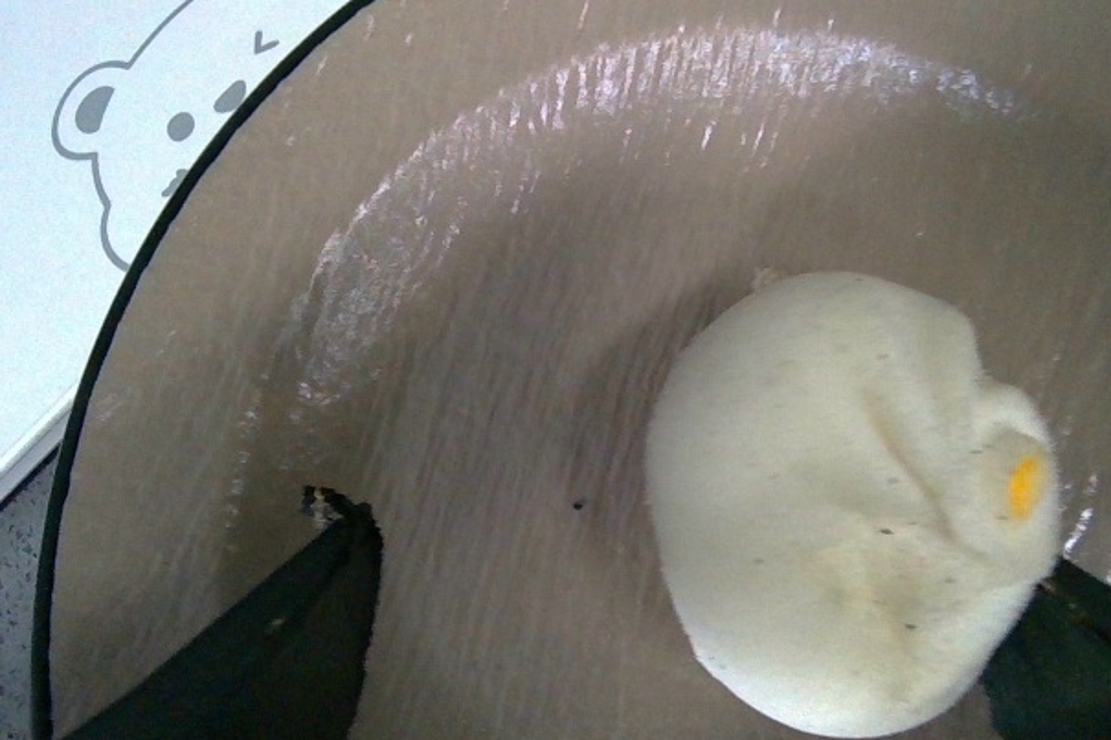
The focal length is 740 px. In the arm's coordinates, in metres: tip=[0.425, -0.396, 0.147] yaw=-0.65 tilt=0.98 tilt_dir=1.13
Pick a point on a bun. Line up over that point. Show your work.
Bun: at (847, 500)
Spot straight below the gripper: (650, 526)
Gap right in the picture: about 0.025 m
Gap up in the picture: about -0.003 m
Picture right, in the arm's axes = (cos(yaw), sin(yaw)) = (cos(-0.65), sin(-0.65)) = (0.796, -0.605)
Picture up, in the arm's axes = (-sin(yaw), cos(yaw)) = (0.605, 0.796)
Move = gap right * picture right + gap up * picture up = 0.025 * (0.796, -0.605) + (-0.003) * (0.605, 0.796) = (0.018, -0.018) m
Target = tip + move = (0.425, -0.396) + (0.018, -0.018) = (0.443, -0.414) m
Distance to move = sqrt(0.018^2 + (-0.018)^2) = 0.025 m
Already lined up (within 0.02 m)? 0.025 >= 0.02, so no
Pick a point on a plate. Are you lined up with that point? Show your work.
Plate: at (458, 289)
Spot straight below the gripper: (650, 526)
Gap right in the picture: about -0.042 m
Gap up in the picture: about 0.054 m
Picture right, in the arm's axes = (cos(yaw), sin(yaw)) = (cos(-0.65), sin(-0.65)) = (0.796, -0.605)
Picture up, in the arm's axes = (-sin(yaw), cos(yaw)) = (0.605, 0.796)
Move = gap right * picture right + gap up * picture up = -0.042 * (0.796, -0.605) + 0.054 * (0.605, 0.796) = (-0.001, 0.068) m
Target = tip + move = (0.425, -0.396) + (-0.001, 0.068) = (0.424, -0.328) m
Distance to move = sqrt((-0.001)^2 + 0.068^2) = 0.068 m
Lined up (within 0.02 m)? 0.068 >= 0.02, so no
